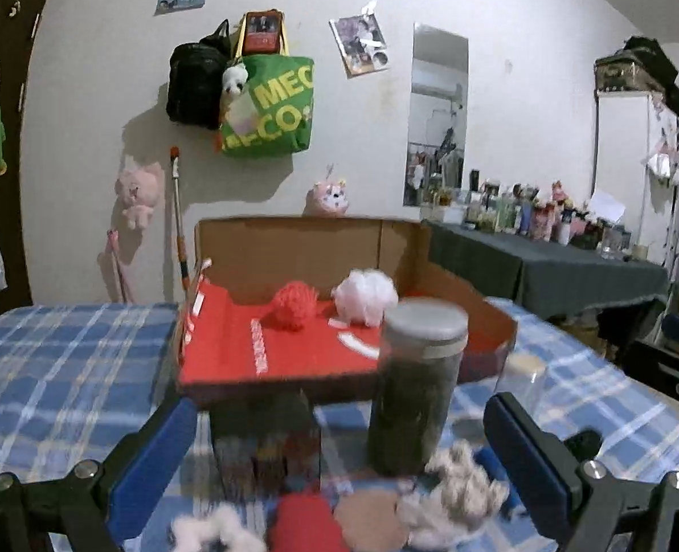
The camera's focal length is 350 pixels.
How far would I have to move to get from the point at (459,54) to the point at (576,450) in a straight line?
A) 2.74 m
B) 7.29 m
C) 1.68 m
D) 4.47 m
C) 1.68 m
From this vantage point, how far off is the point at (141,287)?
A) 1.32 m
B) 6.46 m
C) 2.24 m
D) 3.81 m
A) 1.32 m
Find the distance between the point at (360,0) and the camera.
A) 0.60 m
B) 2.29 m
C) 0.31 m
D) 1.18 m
D) 1.18 m
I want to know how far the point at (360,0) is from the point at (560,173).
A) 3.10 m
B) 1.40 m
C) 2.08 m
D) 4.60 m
B) 1.40 m
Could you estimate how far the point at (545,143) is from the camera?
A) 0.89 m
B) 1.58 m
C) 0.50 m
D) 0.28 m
B) 1.58 m
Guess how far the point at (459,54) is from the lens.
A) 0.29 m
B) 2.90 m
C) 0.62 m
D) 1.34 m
D) 1.34 m
